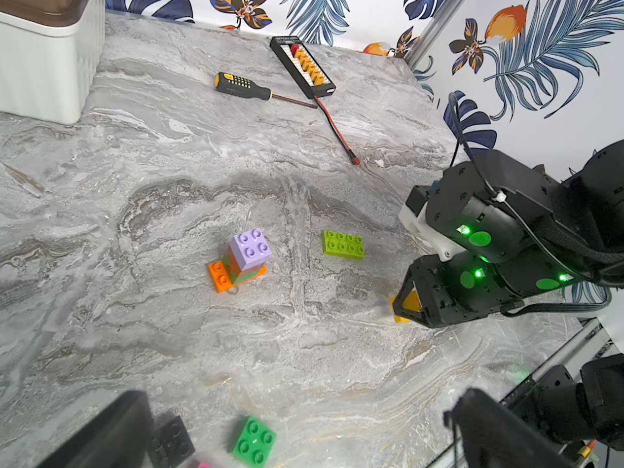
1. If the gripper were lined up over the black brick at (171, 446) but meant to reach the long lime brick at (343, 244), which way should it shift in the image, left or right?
right
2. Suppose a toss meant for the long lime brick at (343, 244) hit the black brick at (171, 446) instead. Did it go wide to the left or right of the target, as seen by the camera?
left
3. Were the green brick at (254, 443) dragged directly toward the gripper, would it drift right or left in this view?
right
